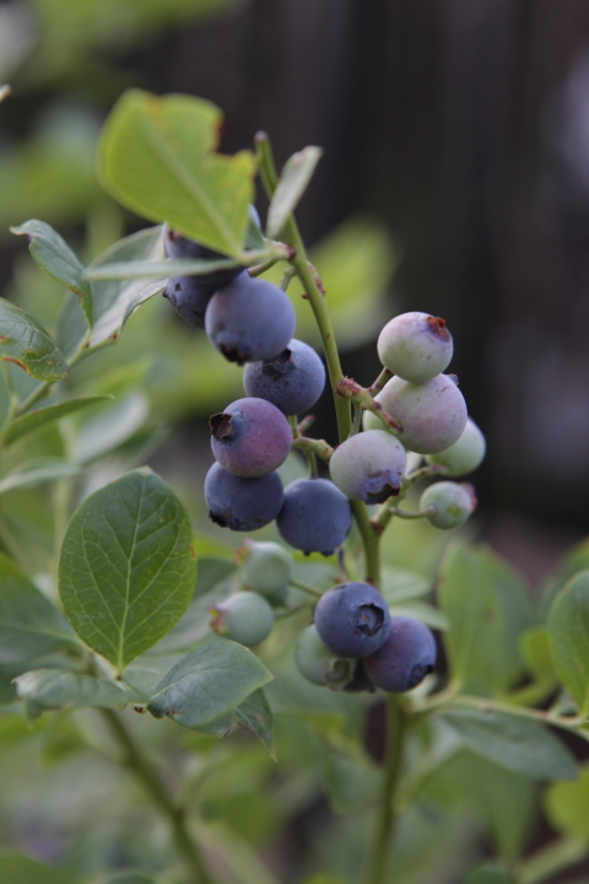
Input: the depth at the cluster of blueberries? Answer in mm. Roughly is fine. Number only.
Output: 183
Input: From end to end, how long is the green leaf located at (128, 566)? Answer in mm. Roughly is fine. Number only.
Output: 34
Input: Does the green leaf located at (128, 566) measure less than 10 millimetres from side to side?
Output: no
Input: For my lab report, what is the width of the blueberry located at (249, 319)? Answer in mm. Roughly is fine. Number only.
Output: 13
Input: Does the cluster of blueberries fit in 30 millimetres of space side to side?
Output: no
Input: Give an estimate of the overall length of the cluster of blueberries. Answer in mm. Roughly is fine. Number only.
Output: 69
Input: How wide is the unripe green blueberry located at (426, 413) where the fingers would close on it? Answer in mm. Roughly is fine. Number only.
Output: 15
